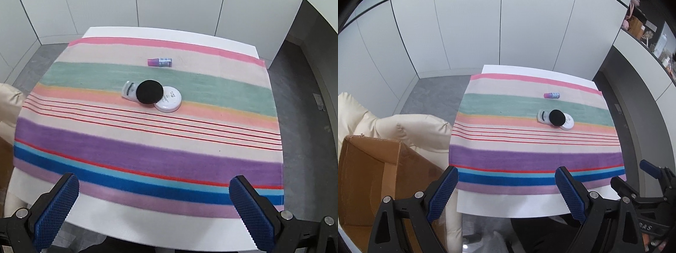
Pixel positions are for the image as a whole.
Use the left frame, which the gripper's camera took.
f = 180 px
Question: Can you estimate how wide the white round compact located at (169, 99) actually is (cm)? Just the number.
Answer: 3.9

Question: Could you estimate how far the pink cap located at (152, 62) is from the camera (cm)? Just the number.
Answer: 41.1

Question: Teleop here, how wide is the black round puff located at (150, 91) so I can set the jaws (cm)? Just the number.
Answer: 5.4

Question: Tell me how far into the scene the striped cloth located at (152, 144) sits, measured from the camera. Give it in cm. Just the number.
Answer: 32.7

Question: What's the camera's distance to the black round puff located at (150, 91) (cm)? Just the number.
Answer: 35.0

